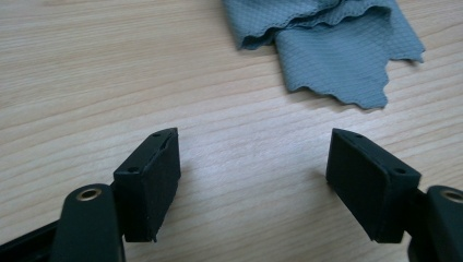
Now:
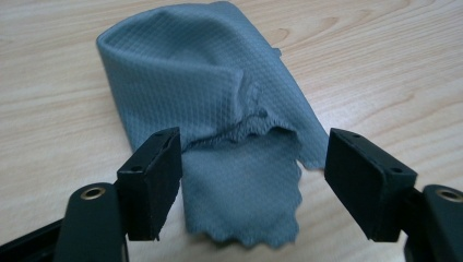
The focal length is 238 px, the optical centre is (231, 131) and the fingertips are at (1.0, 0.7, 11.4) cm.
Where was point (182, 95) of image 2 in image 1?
out of view
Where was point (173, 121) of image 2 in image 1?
[274, 2]
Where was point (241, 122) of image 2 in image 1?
[337, 6]
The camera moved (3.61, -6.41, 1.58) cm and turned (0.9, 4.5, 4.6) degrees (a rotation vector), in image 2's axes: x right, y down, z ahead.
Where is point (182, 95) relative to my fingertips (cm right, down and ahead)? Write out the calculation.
Same point in image 1: out of view, so can't triangulate
Depth ≈ 12.1 cm
Right of the camera = (x − centre x) × depth / focal length = (182 − 231) × 12.1 / 238 = -2.5 cm
Down from the camera = (y − centre y) × depth / focal length = (95 − 131) × 12.1 / 238 = -1.8 cm
Offset = (right, down, depth) − fingertips = (-2.5, -1.8, 12.1) − (1.0, 0.7, 11.4) = (-3.5, -2.5, 0.7) cm
Between the fingers? no
